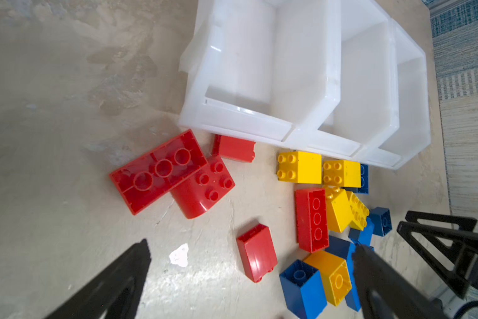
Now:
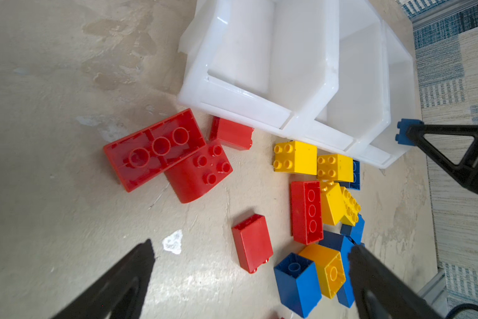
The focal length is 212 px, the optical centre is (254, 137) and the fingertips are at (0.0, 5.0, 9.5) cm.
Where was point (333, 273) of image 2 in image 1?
[338, 281]
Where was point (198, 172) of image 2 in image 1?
[201, 189]
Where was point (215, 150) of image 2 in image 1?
[217, 168]
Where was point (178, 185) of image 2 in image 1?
[182, 201]
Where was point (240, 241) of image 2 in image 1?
[244, 251]
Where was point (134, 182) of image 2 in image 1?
[139, 204]
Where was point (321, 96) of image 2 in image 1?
[322, 108]
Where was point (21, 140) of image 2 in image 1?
[36, 170]
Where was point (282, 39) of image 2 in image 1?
[284, 48]
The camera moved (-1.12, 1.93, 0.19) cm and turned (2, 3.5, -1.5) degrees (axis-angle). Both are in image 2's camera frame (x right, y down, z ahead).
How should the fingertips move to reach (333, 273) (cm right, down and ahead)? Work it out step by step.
In image 1: (338, 281)
Lens distortion: small, but non-square pixels can throw off triangulation
Depth: about 23.1 cm
Right of the camera: about 8.7 cm
Down from the camera: about 13.9 cm
Offset = (right, down, depth) - fingertips = (8.7, 13.9, 23.1) - (0.0, 5.0, 9.5) = (8.7, 8.9, 13.6) cm
Would the fingertips close on that exact spot? no
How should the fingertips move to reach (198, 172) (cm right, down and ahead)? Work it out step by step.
In image 1: (201, 189)
Lens distortion: small
Without the rotation = (201, 189) rotated by (-2, -3.5, 1.5) degrees = (185, 196)
Parallax in y = 196 - 172 = 24 px
Pixels from centre = 196 - 137 = 59 px
Depth = (focal length * move down - pixels from centre * move ahead) / parallax = (212 * 1.93 - 59 * 0.19) / 24 = (409.16 - 11.21) / 24 = 397.95 / 24 = 16.6 cm
Right of the camera: about -4.4 cm
Down from the camera: about 2.5 cm
Offset = (right, down, depth) - fingertips = (-4.4, 2.5, 16.6) - (0.0, 5.0, 9.5) = (-4.4, -2.5, 7.1) cm
Would the fingertips close on that exact spot? no
